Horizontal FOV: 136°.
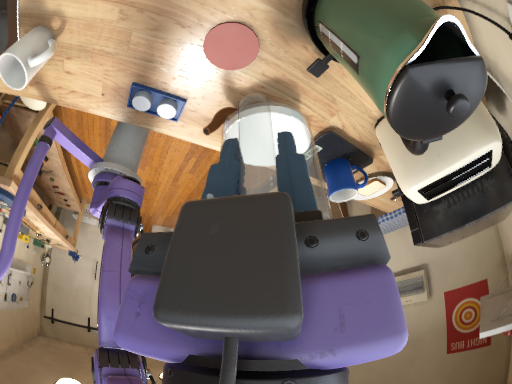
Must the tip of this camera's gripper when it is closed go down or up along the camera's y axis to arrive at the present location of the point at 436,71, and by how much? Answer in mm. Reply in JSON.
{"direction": "up", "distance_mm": 59}

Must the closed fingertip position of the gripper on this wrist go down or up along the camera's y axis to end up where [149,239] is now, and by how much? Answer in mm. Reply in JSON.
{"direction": "down", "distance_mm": 49}

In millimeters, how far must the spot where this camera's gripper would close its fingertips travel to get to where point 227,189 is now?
57

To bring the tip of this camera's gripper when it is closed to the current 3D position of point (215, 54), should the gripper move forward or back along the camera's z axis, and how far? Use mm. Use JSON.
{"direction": "forward", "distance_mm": 141}

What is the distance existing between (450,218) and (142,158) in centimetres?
232.4

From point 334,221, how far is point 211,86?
370 millimetres

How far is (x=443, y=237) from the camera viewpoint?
44.2 cm

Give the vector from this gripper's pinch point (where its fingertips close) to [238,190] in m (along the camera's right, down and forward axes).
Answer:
(-0.014, 0.029, -0.025)

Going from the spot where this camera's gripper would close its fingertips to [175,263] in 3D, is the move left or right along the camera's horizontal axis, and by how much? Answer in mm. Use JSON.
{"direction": "left", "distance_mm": 21}

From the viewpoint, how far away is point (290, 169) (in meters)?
0.111

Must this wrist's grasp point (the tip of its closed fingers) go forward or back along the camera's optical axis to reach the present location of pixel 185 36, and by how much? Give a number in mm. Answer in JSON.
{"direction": "forward", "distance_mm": 110}

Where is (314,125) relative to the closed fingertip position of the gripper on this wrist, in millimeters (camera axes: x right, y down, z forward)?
(129, -120, 306)

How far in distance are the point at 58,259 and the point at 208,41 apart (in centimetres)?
409.9

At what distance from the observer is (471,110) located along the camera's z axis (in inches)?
4.88

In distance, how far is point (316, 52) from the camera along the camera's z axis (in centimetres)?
30.0

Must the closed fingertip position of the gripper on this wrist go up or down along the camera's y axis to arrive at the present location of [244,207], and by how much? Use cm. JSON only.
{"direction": "down", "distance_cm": 3.4}

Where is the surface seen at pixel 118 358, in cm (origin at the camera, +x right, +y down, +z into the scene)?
(-16.6, 20.2, 16.9)

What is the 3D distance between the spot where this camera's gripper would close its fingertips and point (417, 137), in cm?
16.1

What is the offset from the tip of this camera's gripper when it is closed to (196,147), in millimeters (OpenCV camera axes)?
(-545, -375, 1738)

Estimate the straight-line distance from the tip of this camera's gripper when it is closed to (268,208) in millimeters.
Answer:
108
